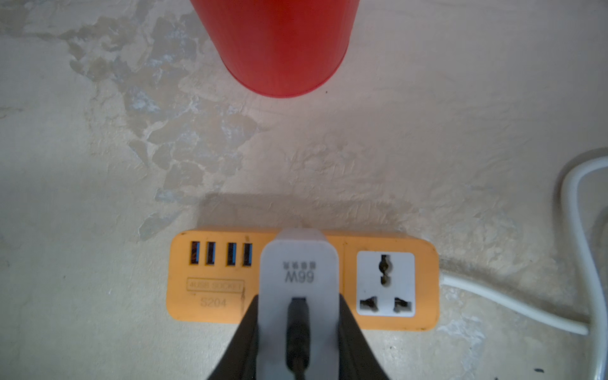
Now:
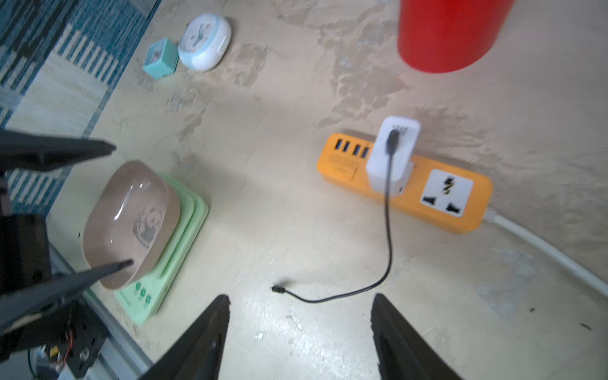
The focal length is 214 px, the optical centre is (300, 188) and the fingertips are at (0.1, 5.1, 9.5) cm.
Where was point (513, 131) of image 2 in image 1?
[411, 162]
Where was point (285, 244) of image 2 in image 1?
out of view
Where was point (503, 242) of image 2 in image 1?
[446, 313]
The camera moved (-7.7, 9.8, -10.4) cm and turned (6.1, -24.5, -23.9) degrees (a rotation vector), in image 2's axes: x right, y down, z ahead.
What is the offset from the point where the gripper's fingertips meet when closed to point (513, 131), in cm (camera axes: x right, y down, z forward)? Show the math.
Match in image 1: (411, 162)
Lens distortion: small
With the camera's turn undone = (411, 162) rotated by (-6.1, 24.5, 23.9) degrees = (567, 271)
Disparity in y = 271 - 131 = 140 px
Pixels from centre = 271 - 188 = 83 px
Depth = (focal length × move down - pixels from centre × move ahead) / disparity = (214 × 9.8 - 83 × (-10.4)) / 140 = (2097.2 - (-863.2)) / 140 = 2960.4 / 140 = 21.1 cm
Right of the camera ≈ 21.1 cm
Down from the camera ≈ -5.2 cm
From the fingertips = (right, down, depth) - fingertips = (21.1, -5.2, 21.1) - (0.1, 5.1, 9.5) = (21.0, -10.3, 11.6) cm
Between the fingers? no
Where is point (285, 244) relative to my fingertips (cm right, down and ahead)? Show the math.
Match in image 1: out of view, so can't triangulate
Depth by eye ≈ 27.1 cm
Right of the camera ≈ -1.9 cm
Down from the camera ≈ 6.6 cm
From the fingertips = (right, down, depth) - fingertips = (-1.9, 6.6, 27.1) - (0.1, 5.1, 9.5) = (-2.0, 1.5, 17.6) cm
Between the fingers? no
